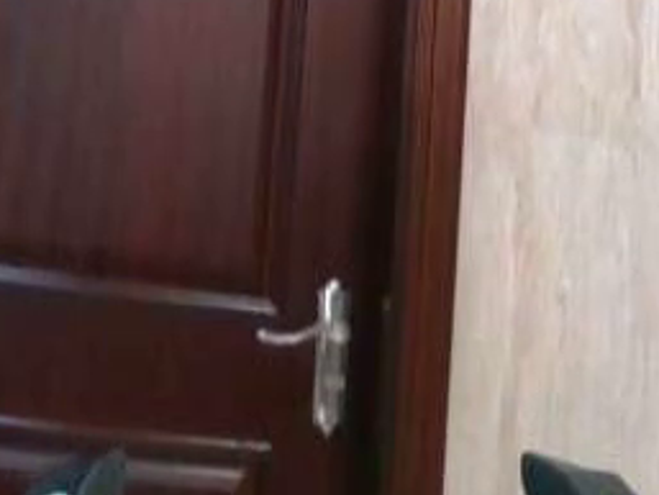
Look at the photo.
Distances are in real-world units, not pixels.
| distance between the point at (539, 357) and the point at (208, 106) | 479mm. |
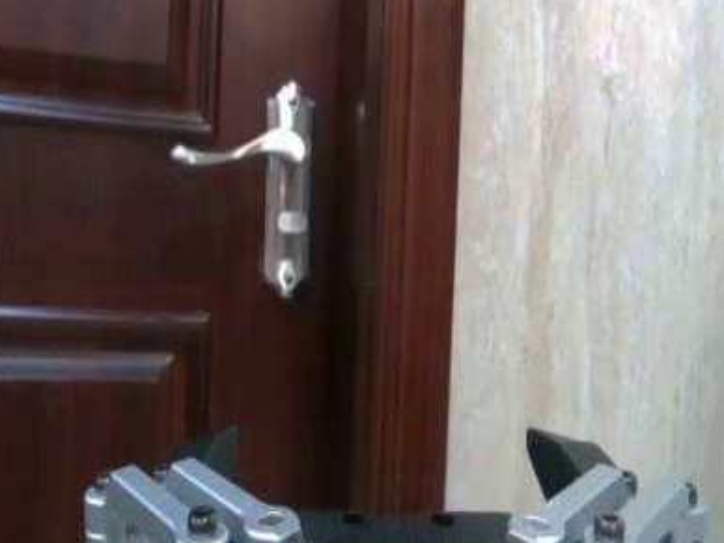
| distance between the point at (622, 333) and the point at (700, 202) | 123mm. |
